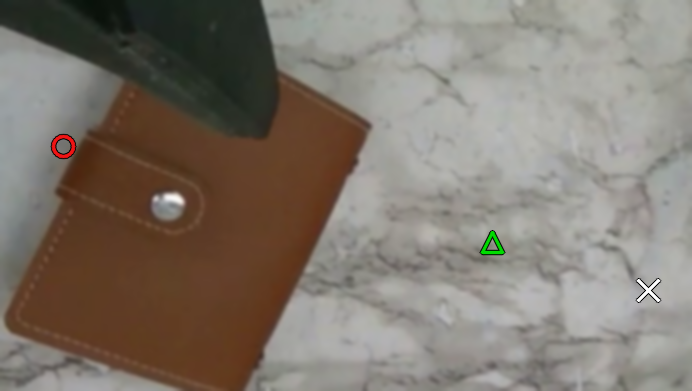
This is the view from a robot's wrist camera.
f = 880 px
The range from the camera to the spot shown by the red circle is 0.28 metres.
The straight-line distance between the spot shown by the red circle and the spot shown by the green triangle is 0.16 metres.
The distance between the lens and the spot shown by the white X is 0.37 metres.
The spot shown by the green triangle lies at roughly 0.34 metres from the camera.
